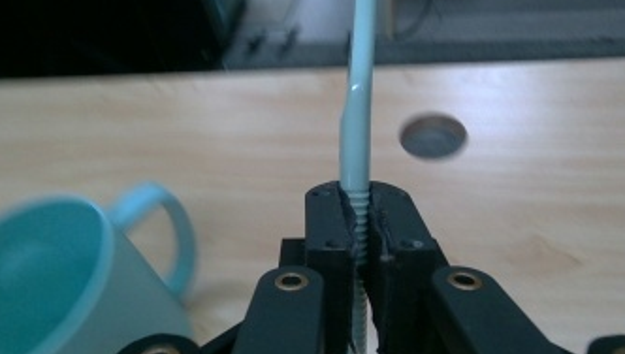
What's the camera's distance to the mug at (17, 309)? Use a full sentence.
From the viewpoint of this photo, the mug at (17, 309) is 8.1 inches away.
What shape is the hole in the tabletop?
The hole in the tabletop is round.
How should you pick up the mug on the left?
Grip it by its handle or rim and keep it upright in case there is something inside.
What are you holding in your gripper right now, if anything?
I'm holding a thin, pale blue stick-like object with a ridged section between my fingers.
What distance separates the spot at pixel (209, 8) from the camera? Use a full sentence.
Measured from the camera, the spot at pixel (209, 8) is 60.0 inches away.
